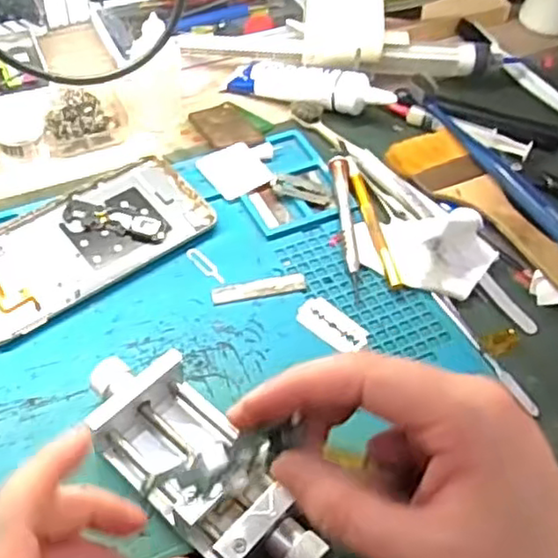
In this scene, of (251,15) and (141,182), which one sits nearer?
(141,182)

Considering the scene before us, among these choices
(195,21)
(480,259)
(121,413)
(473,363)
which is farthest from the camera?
(195,21)

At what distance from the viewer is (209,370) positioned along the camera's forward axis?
1.212ft

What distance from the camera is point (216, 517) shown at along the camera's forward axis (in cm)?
30.7

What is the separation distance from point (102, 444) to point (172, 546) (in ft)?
0.192

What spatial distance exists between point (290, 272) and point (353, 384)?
19.0cm

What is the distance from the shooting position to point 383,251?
1.401ft

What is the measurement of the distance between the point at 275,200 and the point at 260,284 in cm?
7.5

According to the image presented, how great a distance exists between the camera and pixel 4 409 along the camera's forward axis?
0.343 metres

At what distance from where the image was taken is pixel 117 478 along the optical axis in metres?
0.322

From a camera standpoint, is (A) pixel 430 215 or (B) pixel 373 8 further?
(B) pixel 373 8

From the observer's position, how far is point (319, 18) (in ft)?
1.728

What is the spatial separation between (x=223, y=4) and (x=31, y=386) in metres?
0.398

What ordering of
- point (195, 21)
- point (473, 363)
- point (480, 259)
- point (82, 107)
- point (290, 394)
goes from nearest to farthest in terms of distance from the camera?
point (290, 394) < point (473, 363) < point (480, 259) < point (82, 107) < point (195, 21)

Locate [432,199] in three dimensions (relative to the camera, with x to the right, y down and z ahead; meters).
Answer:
(0.098, -0.052, 0.449)

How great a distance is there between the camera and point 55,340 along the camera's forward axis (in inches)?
14.58

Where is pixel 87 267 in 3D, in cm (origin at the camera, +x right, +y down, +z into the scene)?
(-11.8, -0.7, 40.5)

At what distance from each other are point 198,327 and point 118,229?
8.9 cm

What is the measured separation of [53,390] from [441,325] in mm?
222

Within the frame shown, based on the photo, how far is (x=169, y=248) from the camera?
0.422m

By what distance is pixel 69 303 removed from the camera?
0.389 m

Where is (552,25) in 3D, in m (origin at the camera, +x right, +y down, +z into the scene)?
(0.240, -0.225, 0.624)

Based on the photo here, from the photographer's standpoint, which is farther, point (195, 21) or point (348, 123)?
point (195, 21)
